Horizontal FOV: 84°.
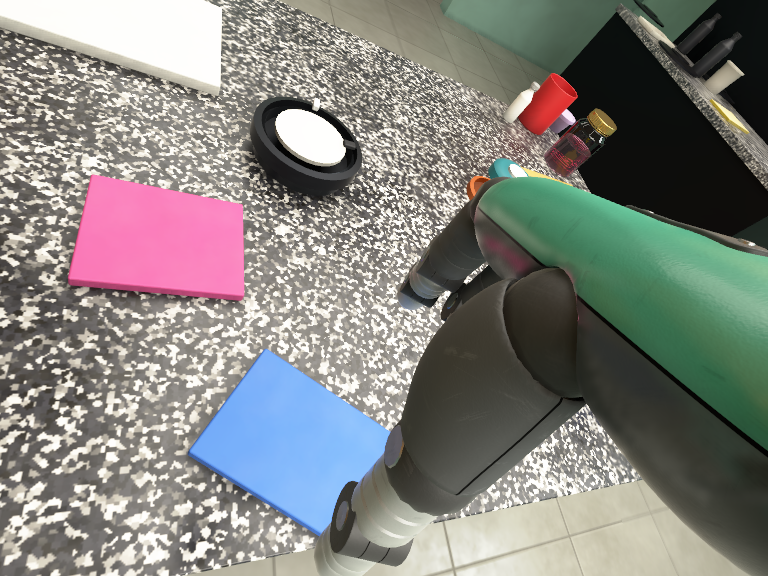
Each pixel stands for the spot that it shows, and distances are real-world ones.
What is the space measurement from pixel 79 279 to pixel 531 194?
33.9 cm

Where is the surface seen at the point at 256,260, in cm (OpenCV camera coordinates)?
(-12.7, -2.7, 42.1)

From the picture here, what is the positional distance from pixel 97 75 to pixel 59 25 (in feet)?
0.19

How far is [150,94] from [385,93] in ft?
1.27

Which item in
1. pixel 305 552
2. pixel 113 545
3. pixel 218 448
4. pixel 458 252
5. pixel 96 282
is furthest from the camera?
pixel 305 552

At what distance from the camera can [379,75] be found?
0.75 metres

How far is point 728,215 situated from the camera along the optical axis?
1746mm

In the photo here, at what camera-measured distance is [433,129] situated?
2.440 ft

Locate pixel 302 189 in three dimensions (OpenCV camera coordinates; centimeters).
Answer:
(-9.5, -11.5, 49.6)

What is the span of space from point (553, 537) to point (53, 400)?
154.5 cm

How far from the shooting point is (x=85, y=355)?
307 millimetres

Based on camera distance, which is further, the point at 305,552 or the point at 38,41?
the point at 305,552

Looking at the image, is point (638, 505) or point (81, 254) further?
point (638, 505)

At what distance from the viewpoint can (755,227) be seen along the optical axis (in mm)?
1698

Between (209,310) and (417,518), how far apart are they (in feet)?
0.97

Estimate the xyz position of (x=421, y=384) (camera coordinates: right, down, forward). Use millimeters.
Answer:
(10, 25, 112)

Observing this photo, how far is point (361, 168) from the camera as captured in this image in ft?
1.91

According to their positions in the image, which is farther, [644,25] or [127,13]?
[644,25]

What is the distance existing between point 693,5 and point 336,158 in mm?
4466

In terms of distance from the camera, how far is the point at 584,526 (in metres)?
1.48

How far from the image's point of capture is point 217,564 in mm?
281

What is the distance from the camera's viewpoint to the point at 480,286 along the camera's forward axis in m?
0.19

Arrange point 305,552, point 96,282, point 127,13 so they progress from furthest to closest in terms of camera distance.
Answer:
point 305,552
point 127,13
point 96,282
